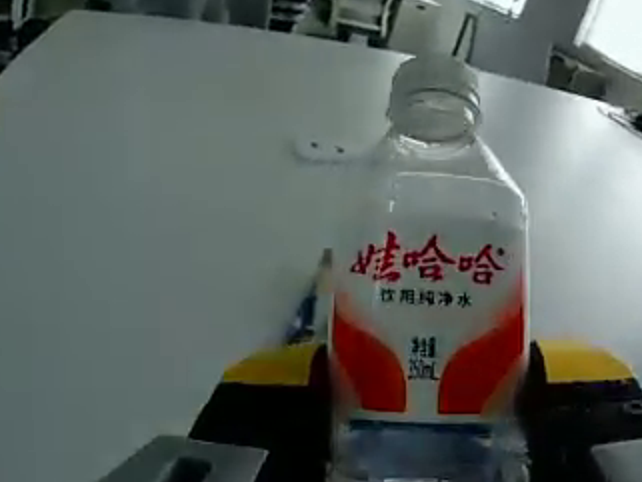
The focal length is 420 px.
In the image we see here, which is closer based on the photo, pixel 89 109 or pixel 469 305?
pixel 469 305

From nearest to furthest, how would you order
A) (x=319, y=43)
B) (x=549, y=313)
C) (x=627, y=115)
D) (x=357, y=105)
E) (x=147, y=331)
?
(x=147, y=331)
(x=549, y=313)
(x=357, y=105)
(x=319, y=43)
(x=627, y=115)

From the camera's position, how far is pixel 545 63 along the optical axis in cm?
147.5

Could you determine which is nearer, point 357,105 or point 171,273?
point 171,273

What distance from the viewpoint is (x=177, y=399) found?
236 mm

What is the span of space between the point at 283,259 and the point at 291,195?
0.095 m

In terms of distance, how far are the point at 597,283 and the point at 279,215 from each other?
35.5 centimetres

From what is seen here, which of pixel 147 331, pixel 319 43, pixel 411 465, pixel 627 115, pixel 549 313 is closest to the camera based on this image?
pixel 411 465

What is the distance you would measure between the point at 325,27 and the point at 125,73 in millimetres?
3018

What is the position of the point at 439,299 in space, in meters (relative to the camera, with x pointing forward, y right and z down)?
(0.089, 0.025, 0.013)

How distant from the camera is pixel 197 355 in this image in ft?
0.867

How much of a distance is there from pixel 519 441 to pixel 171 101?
1.822 ft

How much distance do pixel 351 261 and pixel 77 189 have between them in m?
0.350

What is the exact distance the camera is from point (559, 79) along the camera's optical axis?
2048 mm

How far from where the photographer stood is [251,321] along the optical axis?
296 mm

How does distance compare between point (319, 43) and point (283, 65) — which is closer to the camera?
point (283, 65)

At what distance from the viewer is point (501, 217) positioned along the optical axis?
9.4 centimetres

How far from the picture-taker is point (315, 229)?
0.394 meters

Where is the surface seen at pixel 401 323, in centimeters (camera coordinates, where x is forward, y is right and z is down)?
(8.9, 1.7, 1.8)

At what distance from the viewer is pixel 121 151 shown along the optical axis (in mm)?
413

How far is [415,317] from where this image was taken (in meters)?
0.089

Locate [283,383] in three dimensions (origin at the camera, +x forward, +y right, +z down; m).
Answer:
(0.095, -0.010, 0.033)

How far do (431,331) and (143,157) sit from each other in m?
0.404
